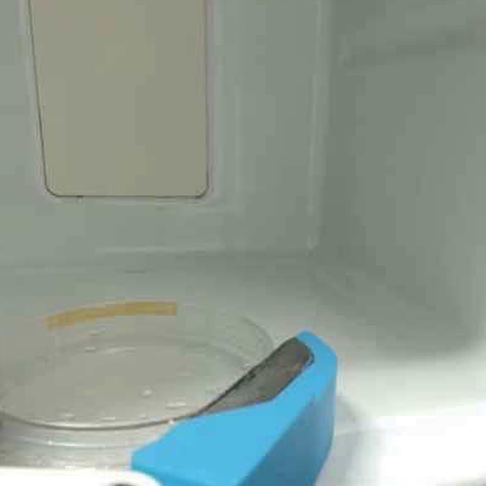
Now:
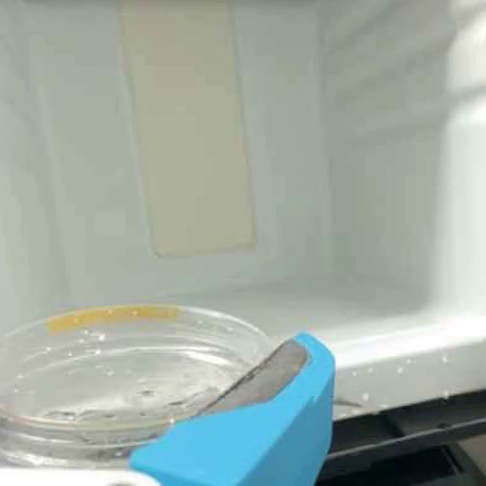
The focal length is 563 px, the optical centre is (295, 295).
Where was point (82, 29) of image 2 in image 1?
out of view
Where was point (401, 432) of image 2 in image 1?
out of view
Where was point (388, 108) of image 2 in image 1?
out of view
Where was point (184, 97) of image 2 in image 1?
out of view
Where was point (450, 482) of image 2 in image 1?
out of view
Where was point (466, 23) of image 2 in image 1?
out of view
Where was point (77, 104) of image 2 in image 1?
out of view
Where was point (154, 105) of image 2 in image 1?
out of view
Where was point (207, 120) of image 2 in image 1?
out of view
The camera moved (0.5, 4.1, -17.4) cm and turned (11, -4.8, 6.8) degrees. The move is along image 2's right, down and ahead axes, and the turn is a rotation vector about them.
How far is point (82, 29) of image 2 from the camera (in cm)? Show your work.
In image 1: out of view, so can't triangulate
Estimated depth ≈ 47.3 cm
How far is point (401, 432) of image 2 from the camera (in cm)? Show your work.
In image 1: out of view, so can't triangulate
Estimated depth ≈ 29.7 cm
